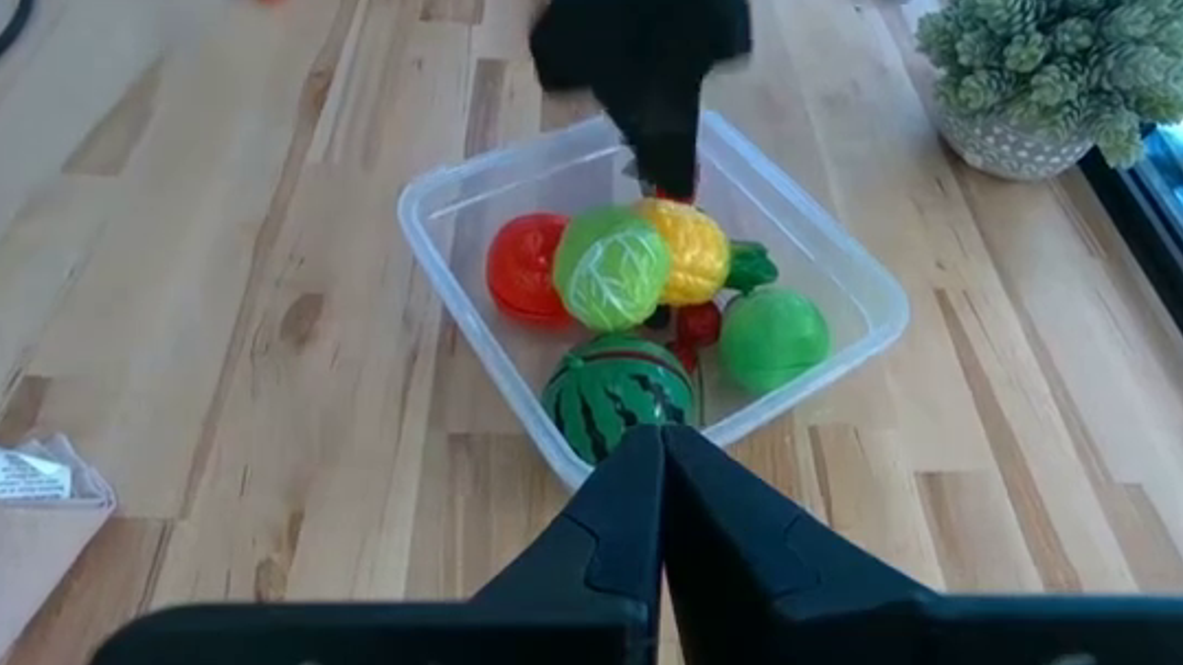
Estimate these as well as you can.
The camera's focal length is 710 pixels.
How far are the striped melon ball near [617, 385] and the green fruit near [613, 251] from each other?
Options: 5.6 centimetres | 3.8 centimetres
5.6 centimetres
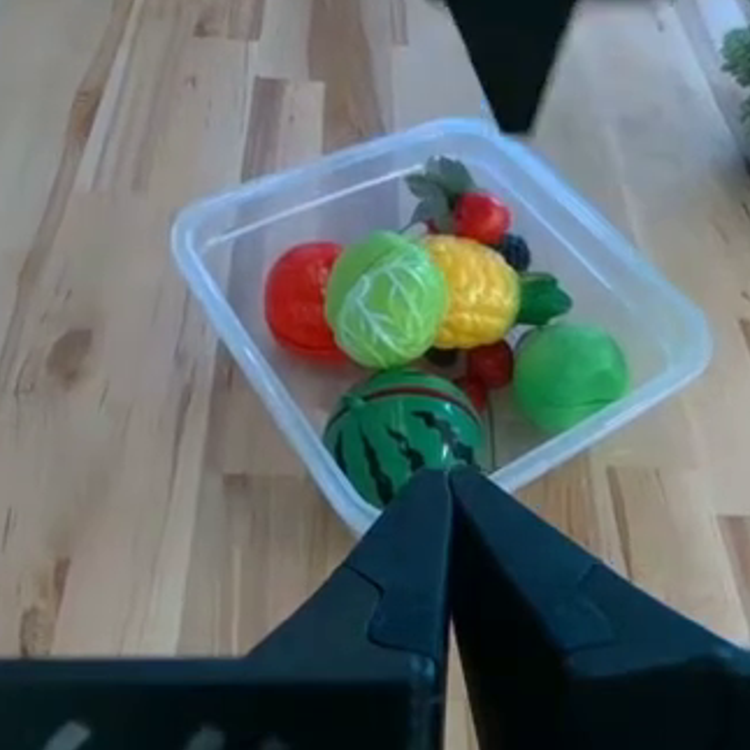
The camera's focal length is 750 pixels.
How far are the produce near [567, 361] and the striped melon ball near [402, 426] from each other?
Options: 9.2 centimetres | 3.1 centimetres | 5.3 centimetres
9.2 centimetres
